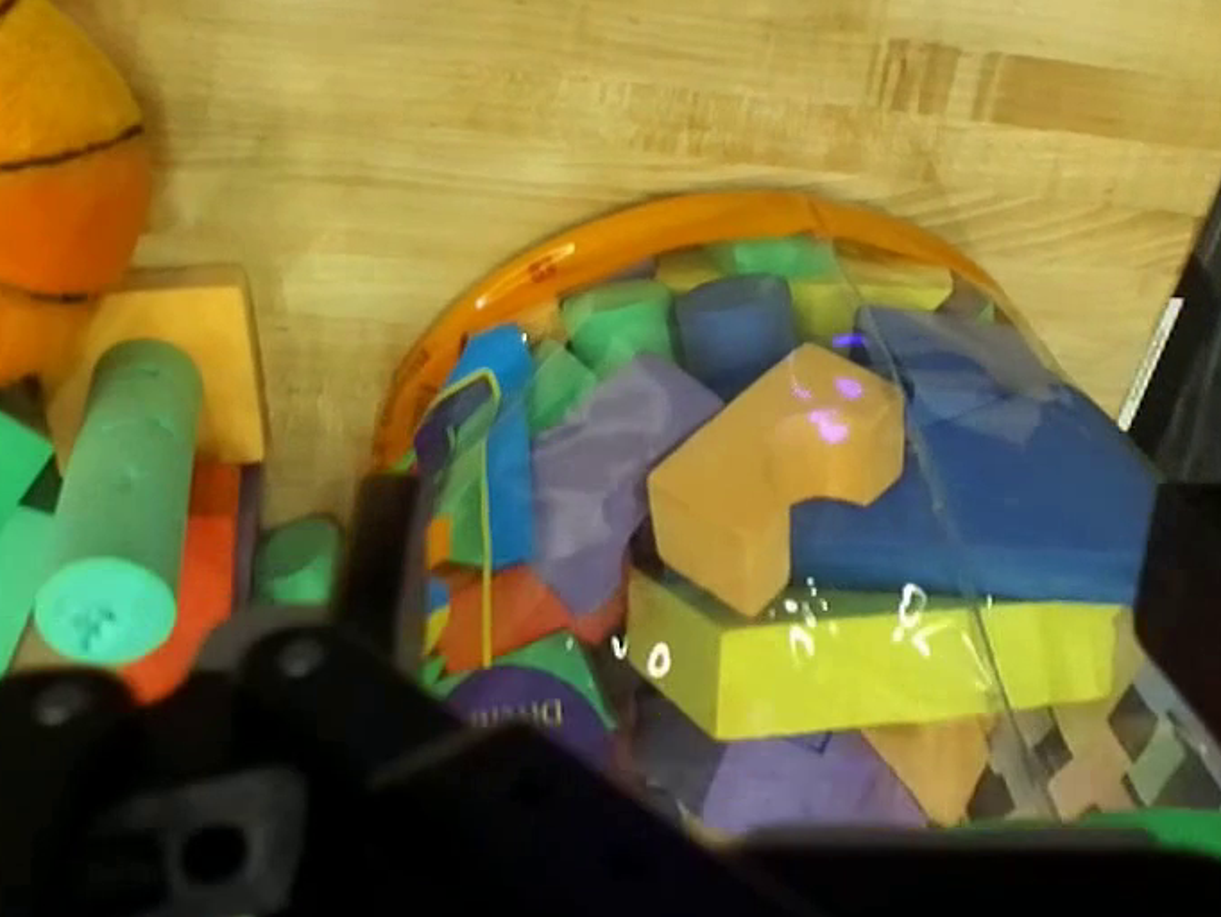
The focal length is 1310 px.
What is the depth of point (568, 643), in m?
0.445
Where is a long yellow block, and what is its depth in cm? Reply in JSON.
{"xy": [853, 658], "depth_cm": 41.6}
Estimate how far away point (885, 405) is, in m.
0.399
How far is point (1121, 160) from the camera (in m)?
0.508
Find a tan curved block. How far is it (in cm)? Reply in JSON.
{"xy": [804, 443], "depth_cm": 40.1}
